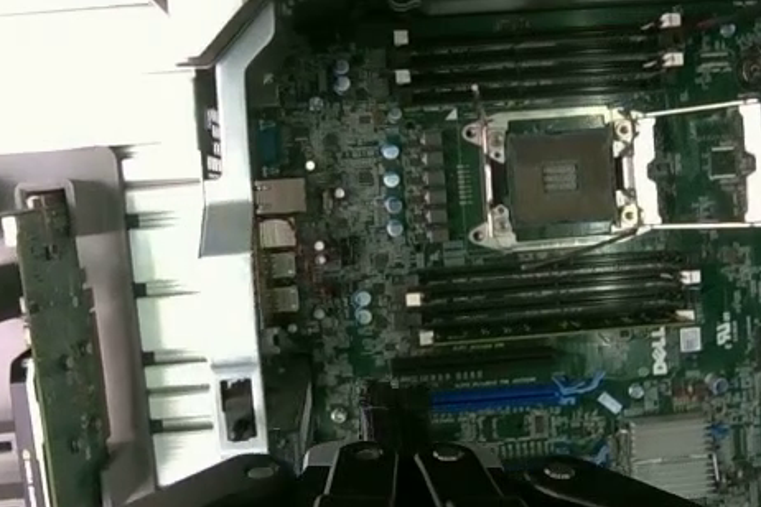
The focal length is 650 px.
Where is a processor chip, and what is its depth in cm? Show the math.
Location: (562, 172)
Edge pixels: (509, 180), (612, 173)
Span in the image = sqrt((612 - 509)**2 + (180 - 173)**2) = 103 px
True span ~ 5.7 cm
Distance from the camera = focal length * true span / span in the image = 650 * 5.7 / 103 = 36.0 cm
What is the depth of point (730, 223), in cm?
35.4
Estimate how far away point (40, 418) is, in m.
0.29
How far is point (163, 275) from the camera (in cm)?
37.1
